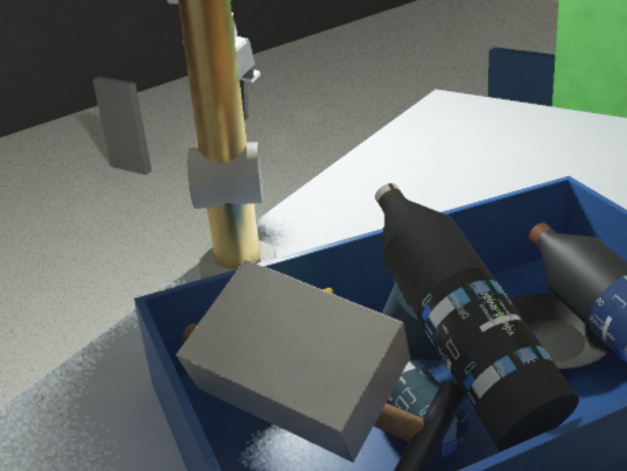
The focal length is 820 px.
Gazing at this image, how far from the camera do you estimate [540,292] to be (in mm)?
1073

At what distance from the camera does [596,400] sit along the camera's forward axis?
884 millimetres

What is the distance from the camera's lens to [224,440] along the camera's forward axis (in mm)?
891

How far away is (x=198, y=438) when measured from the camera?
0.727 metres

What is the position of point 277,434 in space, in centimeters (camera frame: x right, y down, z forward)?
(-3.7, 21.2, 89.0)

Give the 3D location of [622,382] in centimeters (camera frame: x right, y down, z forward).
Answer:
(35.1, 16.8, 90.5)

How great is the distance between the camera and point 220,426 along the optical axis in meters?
0.910

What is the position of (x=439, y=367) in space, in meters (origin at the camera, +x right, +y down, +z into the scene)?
(0.149, 0.156, 0.959)

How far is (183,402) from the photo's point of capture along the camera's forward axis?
2.529 feet

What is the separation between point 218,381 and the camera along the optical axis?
2.530 feet

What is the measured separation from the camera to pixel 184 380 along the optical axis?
38.75 inches

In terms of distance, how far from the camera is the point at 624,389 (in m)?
0.894
